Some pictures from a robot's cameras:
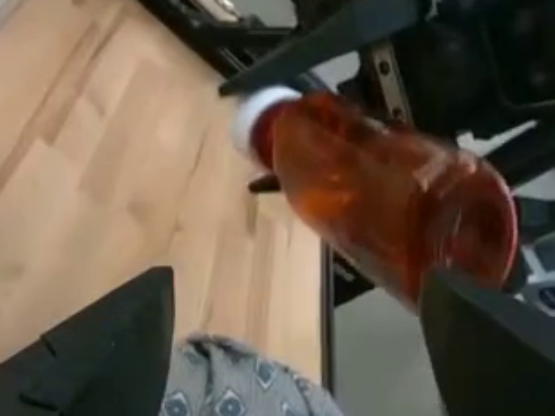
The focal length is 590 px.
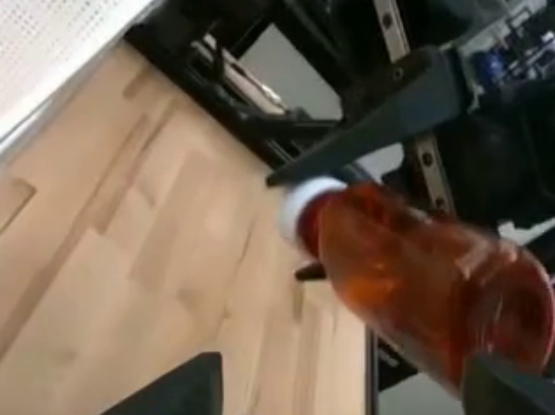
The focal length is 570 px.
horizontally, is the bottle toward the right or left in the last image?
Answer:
right
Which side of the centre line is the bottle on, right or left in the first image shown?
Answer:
right
